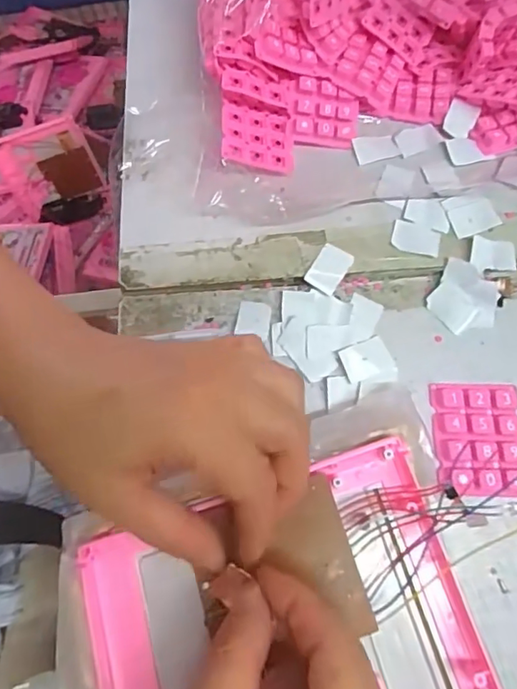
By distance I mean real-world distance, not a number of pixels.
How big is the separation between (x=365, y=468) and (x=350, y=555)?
0.128 ft

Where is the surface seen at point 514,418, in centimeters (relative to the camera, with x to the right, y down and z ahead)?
(14.3, 3.7, 31.6)

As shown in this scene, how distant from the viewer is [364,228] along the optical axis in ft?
1.109

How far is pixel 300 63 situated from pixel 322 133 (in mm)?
48

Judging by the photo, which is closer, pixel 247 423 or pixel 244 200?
pixel 247 423

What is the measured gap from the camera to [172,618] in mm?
280

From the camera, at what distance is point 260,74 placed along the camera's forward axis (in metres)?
0.327

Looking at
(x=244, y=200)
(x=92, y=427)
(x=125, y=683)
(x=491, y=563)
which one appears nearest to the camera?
(x=92, y=427)

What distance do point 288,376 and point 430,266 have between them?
0.131 metres

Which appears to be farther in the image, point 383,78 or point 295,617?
point 383,78

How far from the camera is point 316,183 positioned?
1.141 feet

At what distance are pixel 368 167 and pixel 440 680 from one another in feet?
0.901

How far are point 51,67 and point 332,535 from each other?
3.105 feet

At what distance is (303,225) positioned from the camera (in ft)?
1.114

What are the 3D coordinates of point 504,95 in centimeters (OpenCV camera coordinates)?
(16.0, -16.3, 32.4)

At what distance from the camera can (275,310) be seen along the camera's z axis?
340 mm

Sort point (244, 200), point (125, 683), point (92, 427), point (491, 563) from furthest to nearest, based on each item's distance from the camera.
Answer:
point (244, 200) > point (491, 563) > point (125, 683) > point (92, 427)

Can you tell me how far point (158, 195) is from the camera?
13.73 inches

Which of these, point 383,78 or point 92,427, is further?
point 383,78

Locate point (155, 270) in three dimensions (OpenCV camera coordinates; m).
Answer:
(-0.065, -0.050, 0.334)

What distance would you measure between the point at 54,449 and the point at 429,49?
13.57 inches

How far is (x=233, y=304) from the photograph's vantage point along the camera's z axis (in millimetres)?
341

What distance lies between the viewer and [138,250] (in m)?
0.338
